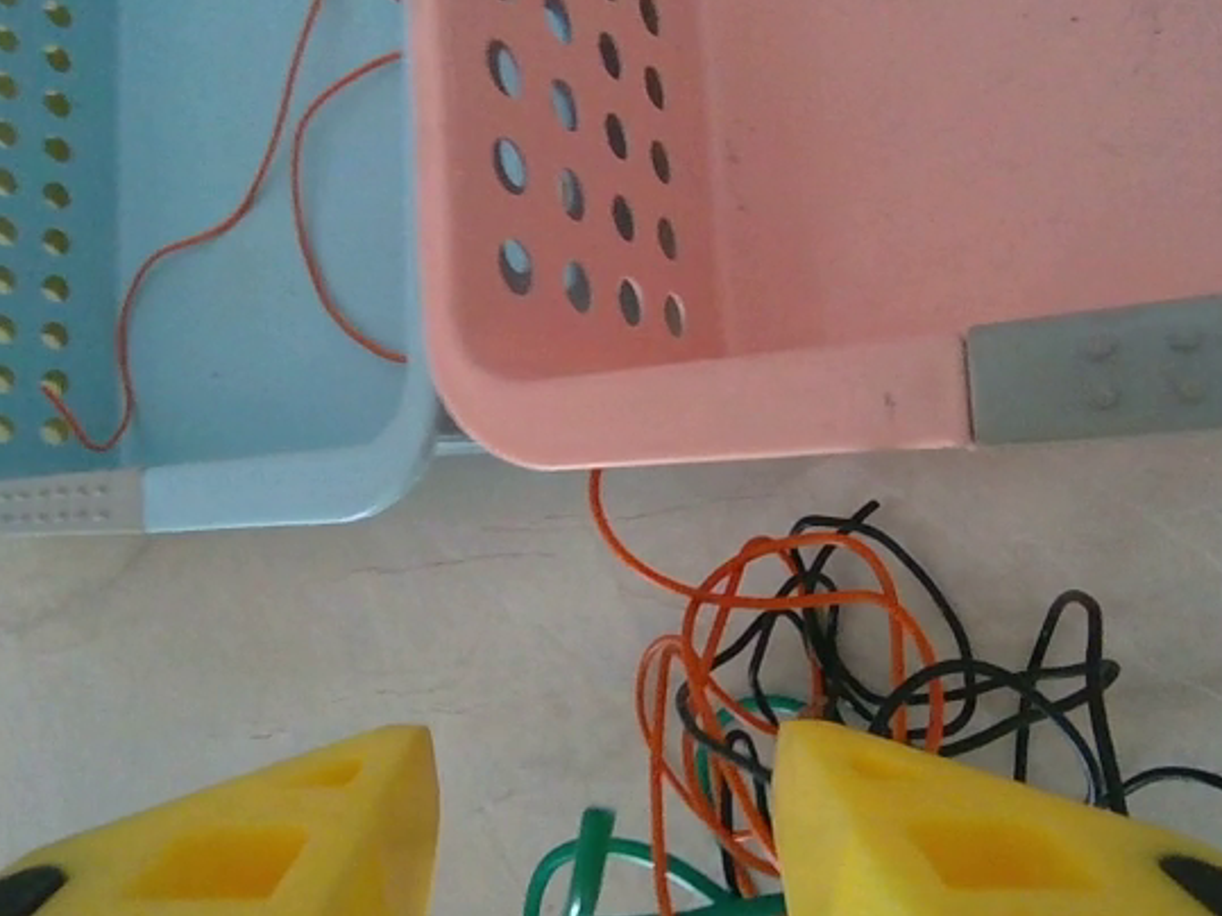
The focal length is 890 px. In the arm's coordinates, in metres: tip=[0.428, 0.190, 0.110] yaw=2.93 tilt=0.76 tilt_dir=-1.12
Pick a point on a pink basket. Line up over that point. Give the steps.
Pink basket: pixel (758, 141)
Where the gripper would land: (838, 661)
Error right in the picture ≈ -0.009 m
Error up in the picture ≈ 0.103 m
Picture right, in the arm's axes = (cos(yaw), sin(yaw)) = (cos(2.93), sin(2.93)) = (-0.978, 0.210)
Picture up, in the arm's axes = (-sin(yaw), cos(yaw)) = (-0.210, -0.978)
Move = error right × picture right + error up × picture up = -0.009 × (-0.978, 0.210) + 0.103 × (-0.210, -0.978) = (-0.013, -0.103) m
New position = tip + move = (0.428, 0.190) + (-0.013, -0.103) = (0.415, 0.087) m
Distance to move = √((-0.013)² + (-0.103)²) = 0.104 m
Lined up to begin with (within 0.02 m)? 0.104 ≥ 0.02, so no
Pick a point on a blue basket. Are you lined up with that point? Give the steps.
Blue basket: pixel (82, 44)
Where the gripper would land: (838, 661)
Error right in the picture ≈ -0.229 m
Error up in the picture ≈ 0.186 m
Picture right, in the arm's axes = (cos(yaw), sin(yaw)) = (cos(2.93), sin(2.93)) = (-0.978, 0.210)
Picture up, in the arm's axes = (-sin(yaw), cos(yaw)) = (-0.210, -0.978)
Move = error right × picture right + error up × picture up = -0.229 × (-0.978, 0.210) + 0.186 × (-0.210, -0.978) = (0.185, -0.230) m
New position = tip + move = (0.428, 0.190) + (0.185, -0.230) = (0.613, -0.040) m
Distance to move = √(0.185² + (-0.230)²) = 0.295 m
Lined up (within 0.02 m)? 0.295 ≥ 0.02, so no
